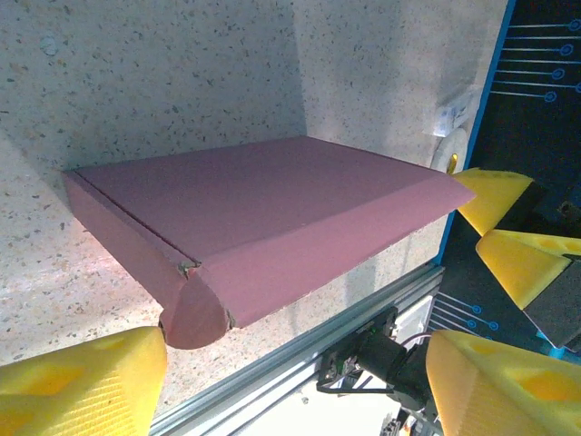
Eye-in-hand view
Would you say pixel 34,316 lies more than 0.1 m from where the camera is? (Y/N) Y
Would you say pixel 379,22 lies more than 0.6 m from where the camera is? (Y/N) N
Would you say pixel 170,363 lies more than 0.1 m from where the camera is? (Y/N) Y
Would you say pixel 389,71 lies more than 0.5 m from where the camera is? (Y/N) N
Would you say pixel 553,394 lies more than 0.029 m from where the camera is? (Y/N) Y
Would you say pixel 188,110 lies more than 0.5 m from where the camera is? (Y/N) N
